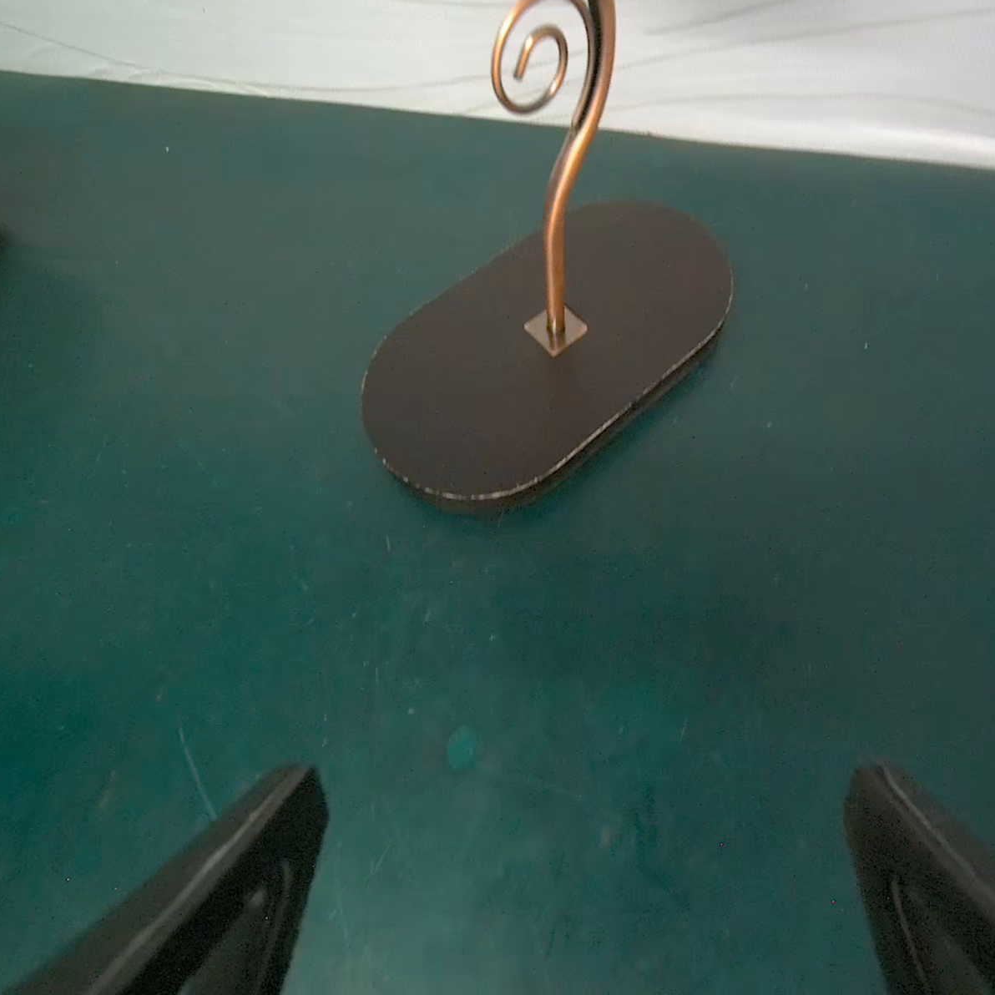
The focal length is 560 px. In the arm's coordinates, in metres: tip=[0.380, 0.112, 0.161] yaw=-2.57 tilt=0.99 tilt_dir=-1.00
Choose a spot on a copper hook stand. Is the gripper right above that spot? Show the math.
Copper hook stand: at (544, 366)
Where the gripper would land: (569, 819)
Gap right in the picture ≈ -0.015 m
Gap up in the picture ≈ 0.198 m
Picture right, in the arm's axes = (cos(yaw), sin(yaw)) = (cos(-2.57), sin(-2.57)) = (-0.841, -0.541)
Picture up, in the arm's axes = (-sin(yaw), cos(yaw)) = (0.541, -0.841)
Move = gap right × picture right + gap up × picture up = -0.015 × (-0.841, -0.541) + 0.198 × (0.541, -0.841) = (0.120, -0.158) m
Target = tip + move = (0.380, 0.112) + (0.120, -0.158) = (0.500, -0.046) m
Length of the move = √(0.120² + (-0.158)²) = 0.198 m
Lined up (within 0.02 m)? 0.198 ≥ 0.02, so no
